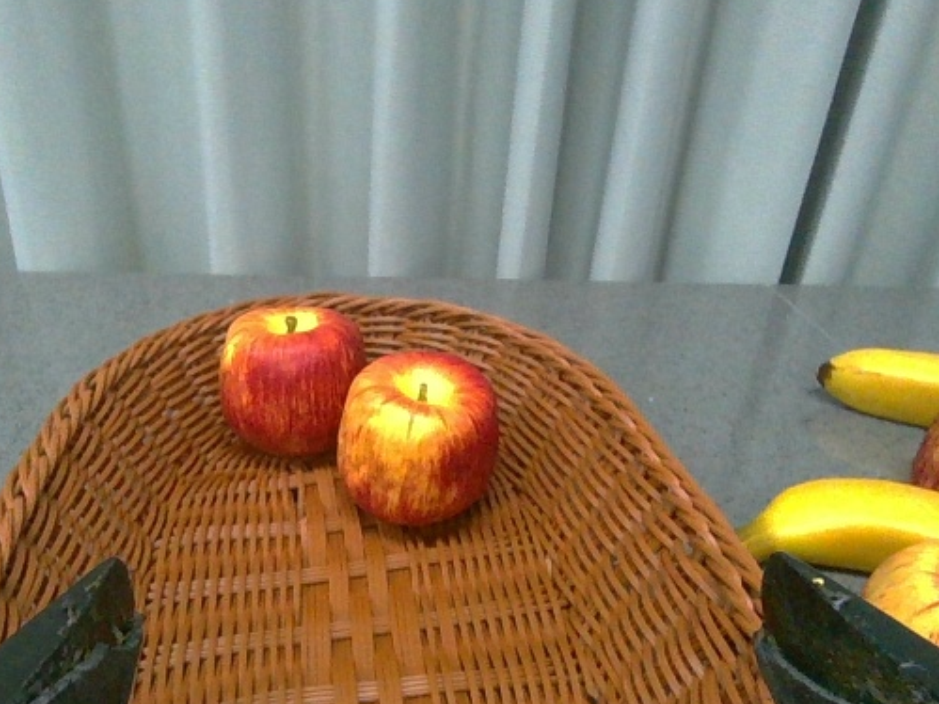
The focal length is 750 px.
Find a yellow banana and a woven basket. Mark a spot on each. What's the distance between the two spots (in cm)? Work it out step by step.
Yellow banana: pixel (845, 524), depth ≈ 31.2 cm
Woven basket: pixel (524, 671), depth ≈ 26.2 cm
Gap across the image ≈ 15.2 cm
Depth gap = 31.2 - 26.2 = 5.0 cm
Distance = sqrt(gap across the image^2 + depth gap^2) = sqrt(15.2^2 + 5.0^2) = 16.0 cm
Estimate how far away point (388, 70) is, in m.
0.56
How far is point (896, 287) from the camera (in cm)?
64.2
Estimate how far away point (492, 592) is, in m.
0.30
